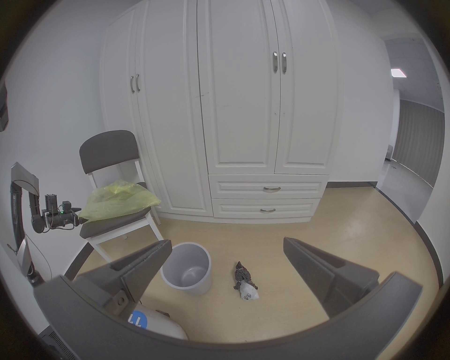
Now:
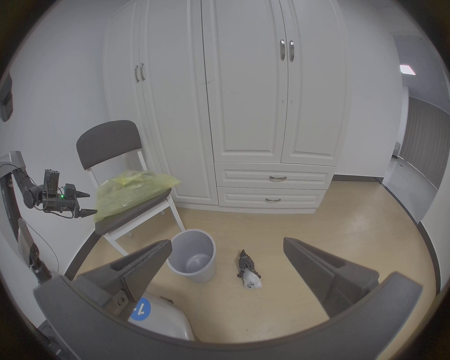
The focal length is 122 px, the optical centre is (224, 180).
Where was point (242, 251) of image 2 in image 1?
[238, 263]
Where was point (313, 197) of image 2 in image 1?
[308, 206]
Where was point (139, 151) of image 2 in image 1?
[136, 161]
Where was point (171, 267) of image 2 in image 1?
[167, 281]
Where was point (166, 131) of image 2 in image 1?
[161, 143]
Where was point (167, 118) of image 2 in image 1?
[162, 130]
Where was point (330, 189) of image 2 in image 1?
[324, 196]
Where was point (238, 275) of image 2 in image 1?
[235, 288]
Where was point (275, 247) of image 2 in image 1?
[271, 257]
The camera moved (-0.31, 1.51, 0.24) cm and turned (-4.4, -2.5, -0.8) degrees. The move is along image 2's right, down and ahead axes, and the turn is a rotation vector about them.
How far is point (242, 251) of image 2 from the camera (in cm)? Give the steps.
In image 1: (238, 263)
Lens distortion: too large to triangulate
Depth ≈ 60.5 cm
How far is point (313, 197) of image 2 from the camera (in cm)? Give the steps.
In image 1: (308, 206)
Lens distortion: too large to triangulate
Depth ≈ 76.9 cm
